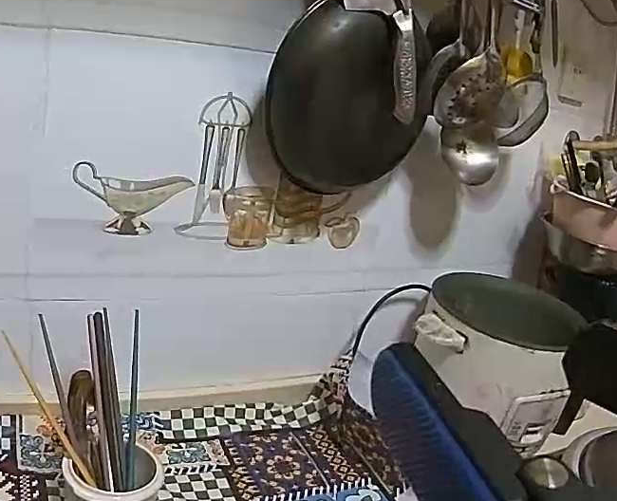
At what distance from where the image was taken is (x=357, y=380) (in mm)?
725

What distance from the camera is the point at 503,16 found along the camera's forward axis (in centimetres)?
70.6

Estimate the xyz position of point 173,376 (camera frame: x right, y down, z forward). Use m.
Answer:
(-0.165, 0.161, 0.714)

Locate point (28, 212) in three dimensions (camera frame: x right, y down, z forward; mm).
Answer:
(-285, -37, 548)

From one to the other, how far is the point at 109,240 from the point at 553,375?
22.40 inches

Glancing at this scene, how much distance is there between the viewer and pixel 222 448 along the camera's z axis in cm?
69.4

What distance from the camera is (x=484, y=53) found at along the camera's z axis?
2.144ft

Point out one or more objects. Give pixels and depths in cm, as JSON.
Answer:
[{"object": "black pan", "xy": [340, 92], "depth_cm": 59.6}, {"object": "rice cooker", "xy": [495, 353], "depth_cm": 69.0}]

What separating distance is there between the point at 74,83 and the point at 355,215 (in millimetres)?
395

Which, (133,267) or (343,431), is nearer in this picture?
(133,267)

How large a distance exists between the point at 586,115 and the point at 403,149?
0.51 m

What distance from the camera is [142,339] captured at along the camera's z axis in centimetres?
67.2

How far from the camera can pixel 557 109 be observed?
36.49 inches

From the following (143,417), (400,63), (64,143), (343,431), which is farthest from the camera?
(343,431)

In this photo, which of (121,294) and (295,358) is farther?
(295,358)

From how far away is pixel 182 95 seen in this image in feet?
1.93

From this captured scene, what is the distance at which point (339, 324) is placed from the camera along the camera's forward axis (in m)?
0.82

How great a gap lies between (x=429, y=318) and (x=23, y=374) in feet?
1.67
